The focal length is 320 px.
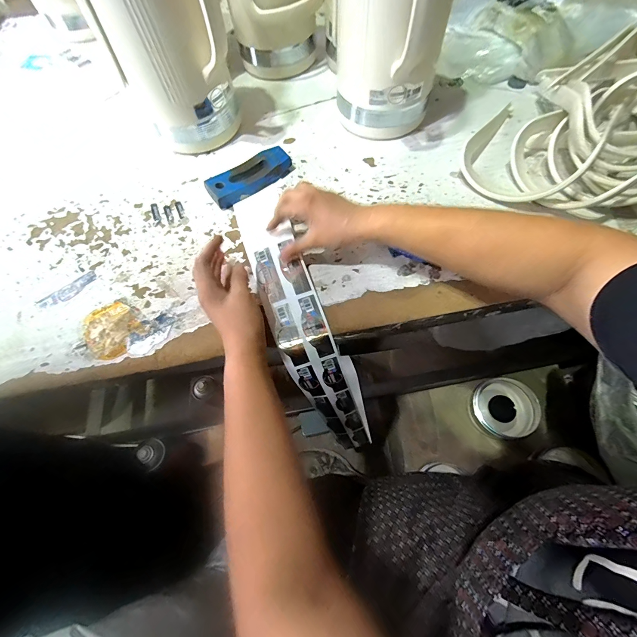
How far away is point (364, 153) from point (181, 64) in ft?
0.957

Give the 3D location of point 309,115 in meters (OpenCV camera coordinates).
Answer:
(-0.017, -0.366, 0.571)

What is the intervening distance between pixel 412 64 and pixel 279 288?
34.6cm

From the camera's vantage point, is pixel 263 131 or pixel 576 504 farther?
pixel 263 131

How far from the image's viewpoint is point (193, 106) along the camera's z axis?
1.597 ft

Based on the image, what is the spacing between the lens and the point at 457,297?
41.1cm

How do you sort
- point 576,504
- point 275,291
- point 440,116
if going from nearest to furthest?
point 576,504 < point 275,291 < point 440,116

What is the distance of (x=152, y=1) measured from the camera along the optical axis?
38.1 centimetres

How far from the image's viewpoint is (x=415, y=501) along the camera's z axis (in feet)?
1.324

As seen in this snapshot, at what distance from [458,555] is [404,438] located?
1.640 feet

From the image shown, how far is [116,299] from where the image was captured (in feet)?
1.416

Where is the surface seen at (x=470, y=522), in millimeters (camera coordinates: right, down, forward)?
(182, 245, 379)

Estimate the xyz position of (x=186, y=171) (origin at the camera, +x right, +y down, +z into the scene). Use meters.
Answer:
(-0.223, -0.247, 0.533)

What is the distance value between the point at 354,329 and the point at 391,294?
0.067 m

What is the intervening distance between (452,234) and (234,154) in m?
0.404

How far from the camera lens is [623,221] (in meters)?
0.439

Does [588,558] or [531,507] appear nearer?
[588,558]

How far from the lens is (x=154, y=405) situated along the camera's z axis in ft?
3.329

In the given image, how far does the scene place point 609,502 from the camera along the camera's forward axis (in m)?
0.245

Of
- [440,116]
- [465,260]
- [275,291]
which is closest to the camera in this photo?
[465,260]

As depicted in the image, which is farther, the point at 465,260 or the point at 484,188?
the point at 484,188

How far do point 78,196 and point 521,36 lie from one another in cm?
80.7

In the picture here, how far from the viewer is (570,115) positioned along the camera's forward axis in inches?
17.05
